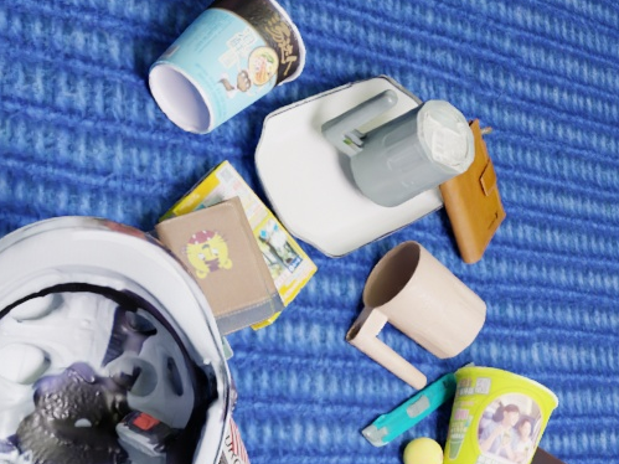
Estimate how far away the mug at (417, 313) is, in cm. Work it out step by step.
Edges: (372, 268), (463, 350)
Physical size: about 12.7 cm
Apparent size = sqrt((463 - 372)^2 + (350 - 268)^2) = 122 px
Focal length: about 1140 px
Distance = focal length * physical size / apparent size = 1140 * 12.7 / 122 = 118.7 cm
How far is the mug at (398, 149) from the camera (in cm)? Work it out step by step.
Edges: (351, 177), (463, 115)
Physical size: about 12.9 cm
Apparent size = sqrt((463 - 351)^2 + (177 - 115)^2) = 128 px
Distance = focal length * physical size / apparent size = 1140 * 12.9 / 128 = 114.9 cm
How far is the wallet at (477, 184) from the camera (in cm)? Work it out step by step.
Edges: (477, 119), (467, 263)
Physical size: about 16.2 cm
Apparent size = sqrt((477 - 467)^2 + (263 - 119)^2) = 144 px
Distance = focal length * physical size / apparent size = 1140 * 16.2 / 144 = 128.2 cm
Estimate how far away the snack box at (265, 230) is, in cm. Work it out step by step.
Edges: (193, 187), (298, 293)
Physical size: about 14.1 cm
Apparent size = sqrt((298 - 193)^2 + (293 - 187)^2) = 149 px
Distance = focal length * physical size / apparent size = 1140 * 14.1 / 149 = 107.9 cm
